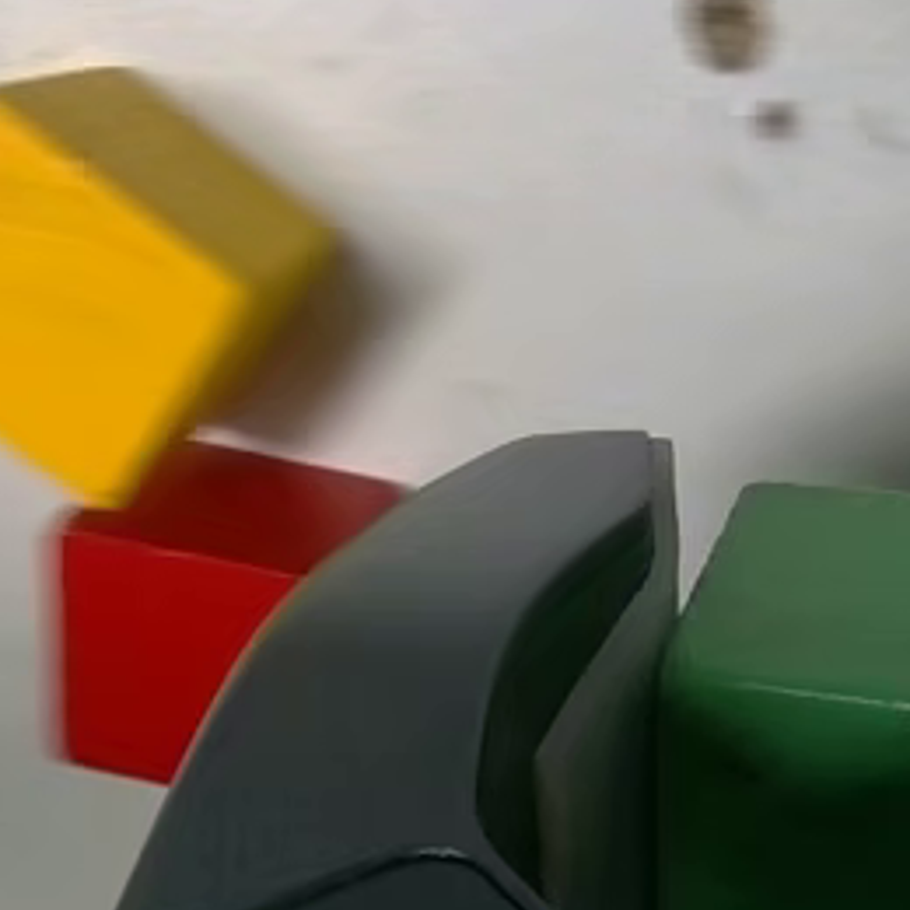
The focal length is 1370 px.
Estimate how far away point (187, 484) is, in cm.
20.7
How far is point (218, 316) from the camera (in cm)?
17.7
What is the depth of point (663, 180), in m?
0.20
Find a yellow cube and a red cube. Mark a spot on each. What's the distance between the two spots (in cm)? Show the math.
Yellow cube: pixel (96, 267), depth ≈ 17.5 cm
Red cube: pixel (173, 575), depth ≈ 19.0 cm
Offset across the image ≈ 3.9 cm
Depth offset = 19.0 - 17.5 = 1.5 cm
Distance = sqrt(offset across the image^2 + depth offset^2) = sqrt(3.9^2 + 1.5^2) = 4.2 cm
